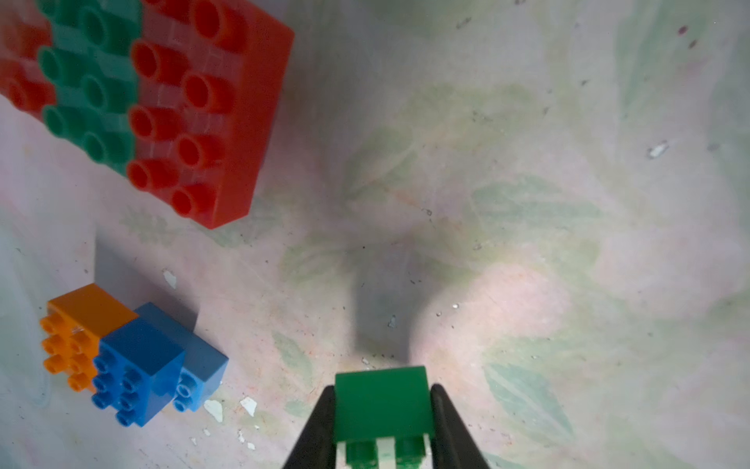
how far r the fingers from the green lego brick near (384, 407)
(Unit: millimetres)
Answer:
11 millimetres
